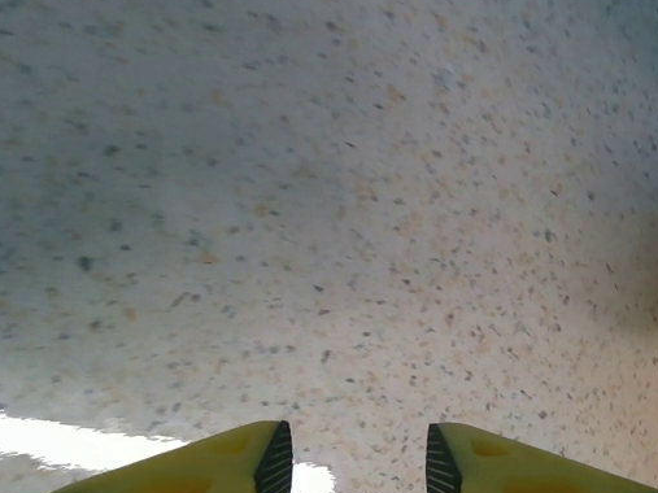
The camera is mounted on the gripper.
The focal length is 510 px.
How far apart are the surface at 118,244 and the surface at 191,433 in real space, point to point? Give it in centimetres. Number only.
5.7
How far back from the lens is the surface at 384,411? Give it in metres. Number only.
0.170
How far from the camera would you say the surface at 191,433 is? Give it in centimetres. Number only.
14.4
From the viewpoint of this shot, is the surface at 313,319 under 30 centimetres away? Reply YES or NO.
YES
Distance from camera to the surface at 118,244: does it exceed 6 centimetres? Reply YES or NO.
YES
